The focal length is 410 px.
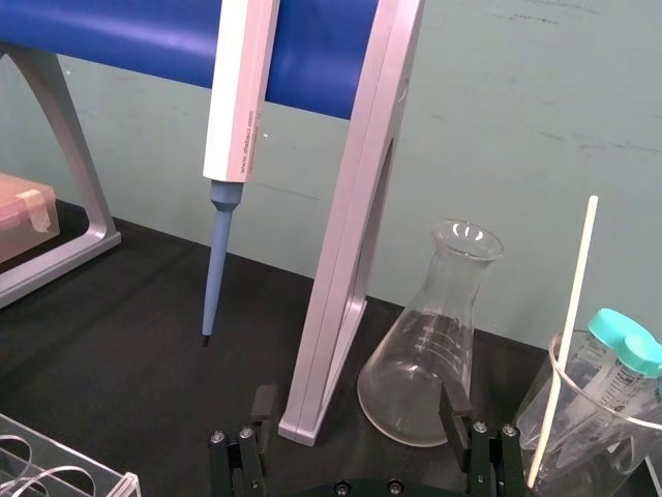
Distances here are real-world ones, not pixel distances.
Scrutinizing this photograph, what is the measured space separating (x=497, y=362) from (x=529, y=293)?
0.296 meters

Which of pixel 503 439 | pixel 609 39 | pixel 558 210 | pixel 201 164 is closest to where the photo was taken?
pixel 503 439

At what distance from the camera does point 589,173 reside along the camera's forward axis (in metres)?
0.527

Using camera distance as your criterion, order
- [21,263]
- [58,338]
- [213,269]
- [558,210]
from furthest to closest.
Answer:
1. [558,210]
2. [21,263]
3. [58,338]
4. [213,269]

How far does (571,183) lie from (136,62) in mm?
527

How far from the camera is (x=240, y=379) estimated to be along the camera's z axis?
317 millimetres

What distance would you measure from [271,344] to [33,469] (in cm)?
18.5

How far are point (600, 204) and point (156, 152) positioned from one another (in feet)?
2.415

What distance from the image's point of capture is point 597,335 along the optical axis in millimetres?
248

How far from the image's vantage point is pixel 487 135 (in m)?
0.547

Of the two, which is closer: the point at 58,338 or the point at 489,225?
the point at 58,338

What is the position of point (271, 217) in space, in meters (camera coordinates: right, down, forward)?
(-0.117, -0.068, 0.750)

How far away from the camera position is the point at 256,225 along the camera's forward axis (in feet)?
2.528

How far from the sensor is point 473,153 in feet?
1.847

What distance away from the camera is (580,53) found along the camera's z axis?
47.4 centimetres

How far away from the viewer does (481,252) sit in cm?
24.0

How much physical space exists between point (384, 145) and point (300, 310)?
8.66 inches

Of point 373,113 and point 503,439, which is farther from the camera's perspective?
point 373,113

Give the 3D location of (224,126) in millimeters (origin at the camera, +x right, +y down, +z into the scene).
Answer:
(-56, -65, 207)

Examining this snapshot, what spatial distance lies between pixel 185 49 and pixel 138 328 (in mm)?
228

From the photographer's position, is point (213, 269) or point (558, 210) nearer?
point (213, 269)

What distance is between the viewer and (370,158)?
0.714ft

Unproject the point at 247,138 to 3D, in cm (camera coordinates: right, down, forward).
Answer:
(-4.7, -6.2, 21.8)
